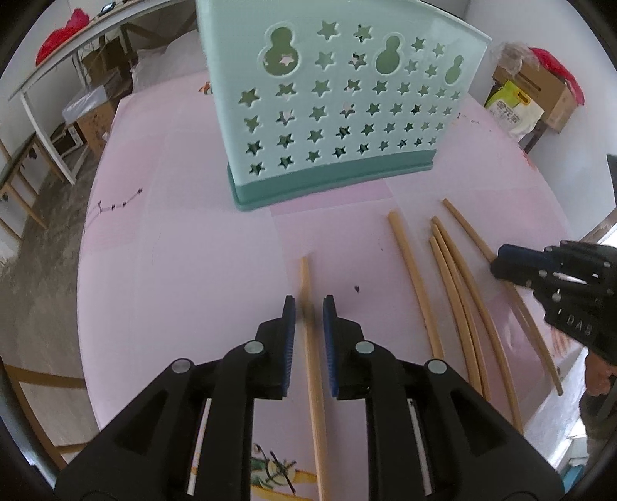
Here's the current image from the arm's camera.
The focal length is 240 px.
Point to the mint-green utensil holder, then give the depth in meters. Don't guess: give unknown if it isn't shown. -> column 328, row 115, 0.12 m
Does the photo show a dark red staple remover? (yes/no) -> no
